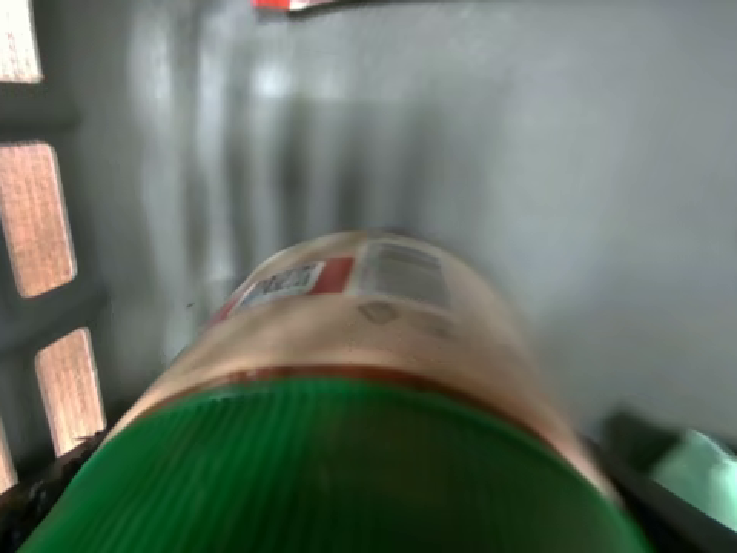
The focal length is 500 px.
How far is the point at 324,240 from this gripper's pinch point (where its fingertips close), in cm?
4.3

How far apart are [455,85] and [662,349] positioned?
0.070 meters

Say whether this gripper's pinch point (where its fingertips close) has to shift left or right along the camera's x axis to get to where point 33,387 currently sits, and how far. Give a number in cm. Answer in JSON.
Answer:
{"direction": "left", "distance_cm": 5.2}

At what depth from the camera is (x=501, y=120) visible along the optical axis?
0.096 meters

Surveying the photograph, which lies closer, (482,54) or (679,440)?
(482,54)

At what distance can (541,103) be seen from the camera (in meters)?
0.094

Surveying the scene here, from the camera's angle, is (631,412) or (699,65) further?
(631,412)

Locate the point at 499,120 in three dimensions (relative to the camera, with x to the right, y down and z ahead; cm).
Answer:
(2.5, -3.0, 9.6)

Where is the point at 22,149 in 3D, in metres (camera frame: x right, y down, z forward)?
(-0.056, -0.021, 0.078)

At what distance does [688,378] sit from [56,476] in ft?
0.396

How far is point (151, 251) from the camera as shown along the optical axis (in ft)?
0.344

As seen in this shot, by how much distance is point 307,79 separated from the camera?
0.314ft

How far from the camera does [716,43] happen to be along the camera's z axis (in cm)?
8.9

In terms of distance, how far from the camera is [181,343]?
0.374ft

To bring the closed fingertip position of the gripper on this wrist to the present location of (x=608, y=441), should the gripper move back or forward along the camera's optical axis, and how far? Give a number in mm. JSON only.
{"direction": "forward", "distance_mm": 20}

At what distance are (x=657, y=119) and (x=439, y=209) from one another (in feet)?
0.139

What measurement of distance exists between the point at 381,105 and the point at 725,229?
0.070 m

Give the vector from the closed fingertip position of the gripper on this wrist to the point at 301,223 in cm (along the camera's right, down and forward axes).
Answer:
(-0.8, -4.5, 1.0)

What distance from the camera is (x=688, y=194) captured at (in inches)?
3.82

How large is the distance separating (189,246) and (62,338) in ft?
0.101

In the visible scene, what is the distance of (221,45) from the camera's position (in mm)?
94

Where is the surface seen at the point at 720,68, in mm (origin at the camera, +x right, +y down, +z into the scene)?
(62, -36, 90)

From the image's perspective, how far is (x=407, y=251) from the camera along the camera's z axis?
9.7cm
